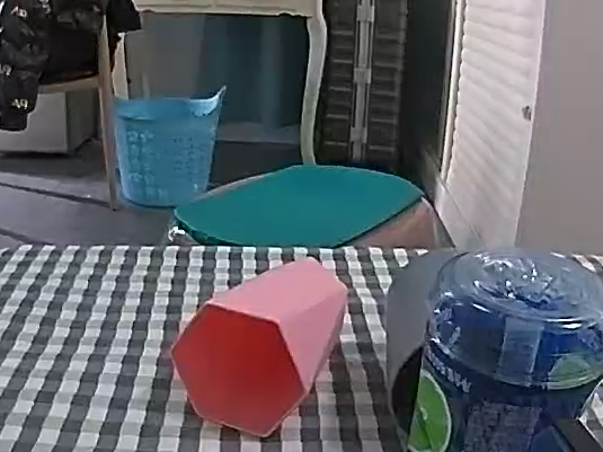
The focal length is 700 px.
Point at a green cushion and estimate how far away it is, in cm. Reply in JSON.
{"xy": [301, 204], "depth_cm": 77.3}
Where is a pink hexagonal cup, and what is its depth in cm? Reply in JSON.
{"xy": [251, 352], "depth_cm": 31.0}
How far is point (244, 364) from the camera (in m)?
0.313
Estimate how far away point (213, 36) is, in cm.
271.0
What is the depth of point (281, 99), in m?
2.748
